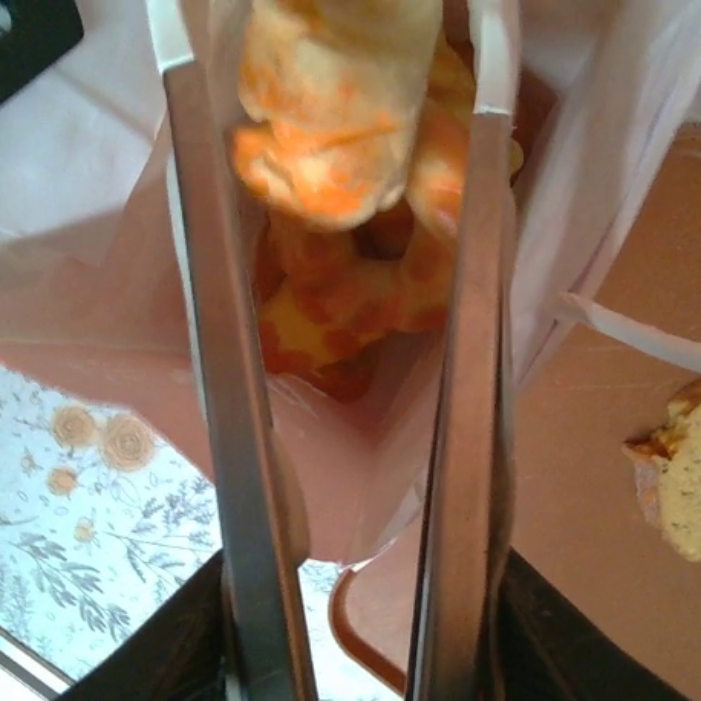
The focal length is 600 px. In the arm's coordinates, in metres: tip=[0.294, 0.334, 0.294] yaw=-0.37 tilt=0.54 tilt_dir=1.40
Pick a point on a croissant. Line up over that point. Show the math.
Croissant: at (329, 114)
Going straight down, the gripper lands at: (411, 450)
Error right in the image ≈ -0.017 m
Error up in the image ≈ 0.119 m
Image right, in the arm's axes = (cos(yaw), sin(yaw)) = (cos(-0.37), sin(-0.37)) = (0.932, -0.362)
Image up, in the arm's axes = (-sin(yaw), cos(yaw)) = (0.362, 0.932)
Move = error right × image right + error up × image up = -0.017 × (0.932, -0.362) + 0.119 × (0.362, 0.932) = (0.027, 0.117) m
Target = tip + move = (0.294, 0.334) + (0.027, 0.117) = (0.321, 0.451) m
Distance to move = √(0.027² + 0.117²) = 0.120 m
Already lined up (within 0.02 m)? 0.120 ≥ 0.02, so no
